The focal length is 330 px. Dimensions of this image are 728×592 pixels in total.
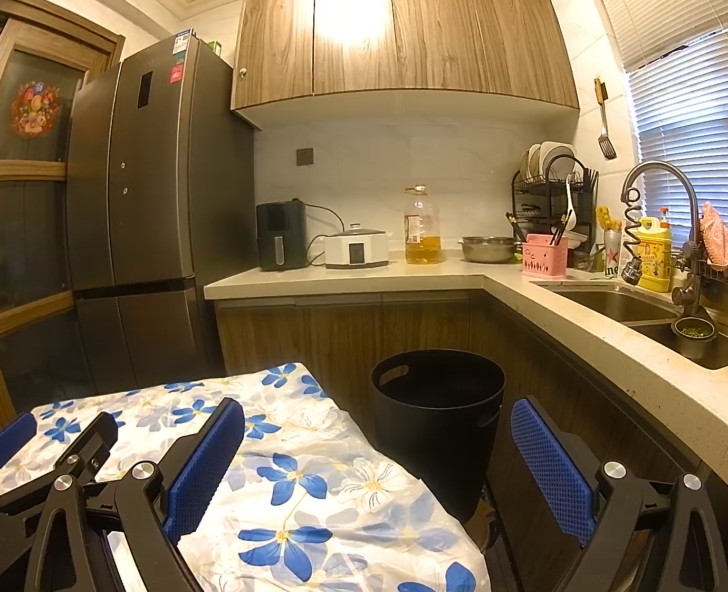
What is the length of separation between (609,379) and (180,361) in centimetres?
122.8

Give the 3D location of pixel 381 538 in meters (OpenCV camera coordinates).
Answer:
(0.016, 0.256, 0.277)

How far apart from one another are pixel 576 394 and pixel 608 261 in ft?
2.494

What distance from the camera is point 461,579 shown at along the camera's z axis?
21.9 centimetres

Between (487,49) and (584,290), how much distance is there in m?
1.078

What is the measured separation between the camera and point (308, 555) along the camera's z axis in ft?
0.853

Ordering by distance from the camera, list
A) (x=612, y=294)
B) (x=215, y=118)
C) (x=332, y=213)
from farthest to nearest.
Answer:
(x=332, y=213), (x=215, y=118), (x=612, y=294)

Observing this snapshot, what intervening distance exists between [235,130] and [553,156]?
1.380 metres

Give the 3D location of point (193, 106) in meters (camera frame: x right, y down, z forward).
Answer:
(-0.617, -0.687, 0.911)

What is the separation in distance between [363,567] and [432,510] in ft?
0.341

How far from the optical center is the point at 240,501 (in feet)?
1.071

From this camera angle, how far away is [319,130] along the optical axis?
4.908ft

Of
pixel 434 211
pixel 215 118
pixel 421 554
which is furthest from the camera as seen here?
pixel 434 211

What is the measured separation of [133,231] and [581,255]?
170.1 centimetres

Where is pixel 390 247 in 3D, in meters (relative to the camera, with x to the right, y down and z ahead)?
(0.128, -0.233, 1.568)

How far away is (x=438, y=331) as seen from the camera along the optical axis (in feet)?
3.565

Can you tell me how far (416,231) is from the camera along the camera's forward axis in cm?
135.0

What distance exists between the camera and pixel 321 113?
137.1 cm

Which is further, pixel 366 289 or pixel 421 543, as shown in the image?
pixel 366 289

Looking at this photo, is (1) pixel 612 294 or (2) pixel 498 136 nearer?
(1) pixel 612 294

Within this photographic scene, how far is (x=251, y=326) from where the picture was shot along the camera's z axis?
1.125 metres

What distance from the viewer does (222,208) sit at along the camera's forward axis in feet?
4.021

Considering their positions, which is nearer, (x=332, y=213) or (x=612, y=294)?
(x=612, y=294)
